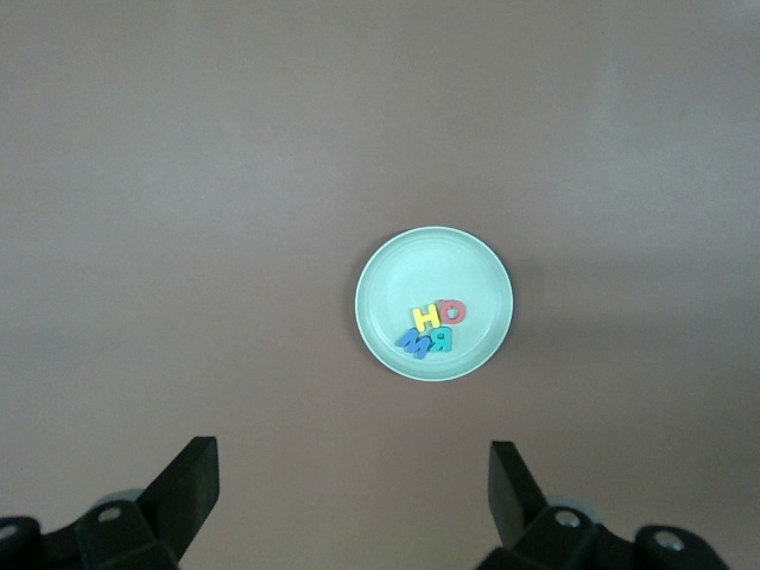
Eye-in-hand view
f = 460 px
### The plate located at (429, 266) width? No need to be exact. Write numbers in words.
one hundred ninety-nine millimetres

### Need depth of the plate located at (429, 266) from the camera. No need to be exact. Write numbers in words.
five hundred ninety-nine millimetres

